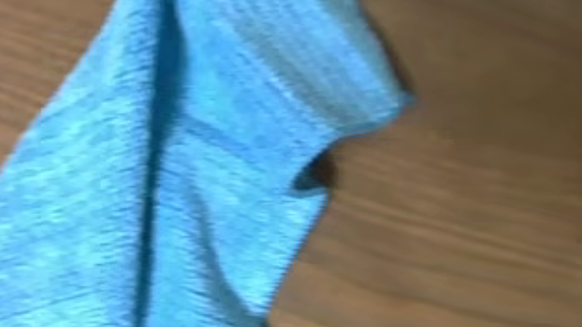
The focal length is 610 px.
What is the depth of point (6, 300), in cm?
27.4
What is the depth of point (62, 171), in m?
0.269
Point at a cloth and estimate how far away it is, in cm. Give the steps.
Position in the image: (121, 249)
Opposite edges: (25, 136), (272, 298)
Size in pixels = sqrt((272 - 25)**2 + (298 - 136)**2) = 295 px
True size ~ 13.6 cm
Distance = focal length * true size / size in pixels = 610 * 13.6 / 295 = 28.1 cm
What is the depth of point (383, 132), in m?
0.301
